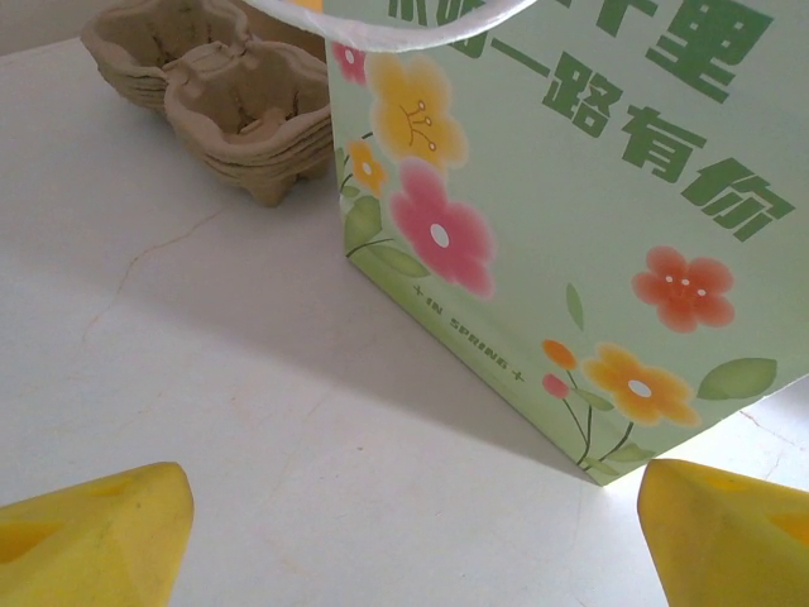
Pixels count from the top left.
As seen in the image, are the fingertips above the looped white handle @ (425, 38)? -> No
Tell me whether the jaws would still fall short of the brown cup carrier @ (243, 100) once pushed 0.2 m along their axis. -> Yes
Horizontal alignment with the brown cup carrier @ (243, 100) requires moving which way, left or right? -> Left
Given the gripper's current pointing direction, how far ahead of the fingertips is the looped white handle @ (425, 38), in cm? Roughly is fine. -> Approx. 7 cm
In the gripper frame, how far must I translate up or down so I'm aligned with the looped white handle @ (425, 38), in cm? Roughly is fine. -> Up 8 cm
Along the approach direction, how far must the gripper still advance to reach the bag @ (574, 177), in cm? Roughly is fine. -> Approx. 8 cm
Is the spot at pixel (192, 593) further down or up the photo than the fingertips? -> Down
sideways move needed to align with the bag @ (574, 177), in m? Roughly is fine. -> Right 0.05 m
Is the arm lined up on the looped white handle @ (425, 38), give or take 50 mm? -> No
